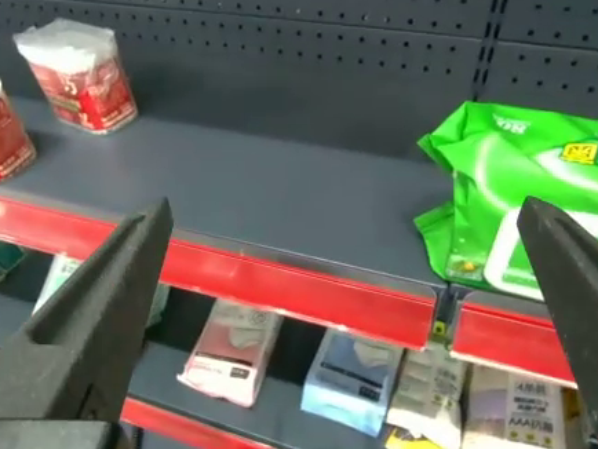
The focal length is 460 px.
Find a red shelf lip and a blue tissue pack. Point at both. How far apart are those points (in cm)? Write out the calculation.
Red shelf lip: pixel (382, 313), depth ≈ 30.5 cm
Blue tissue pack: pixel (352, 378), depth ≈ 65.1 cm
Difference across the image ≈ 15.8 cm
Depth difference = 65.1 - 30.5 = 34.6 cm
Straight-line distance = √(difference across the image² + depth difference²) = √(15.8² + 34.6²) = 38.0 cm
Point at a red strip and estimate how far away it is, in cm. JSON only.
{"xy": [510, 339], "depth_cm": 28.2}
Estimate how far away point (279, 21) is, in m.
0.52
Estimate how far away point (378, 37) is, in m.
0.49
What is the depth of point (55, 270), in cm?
73.1
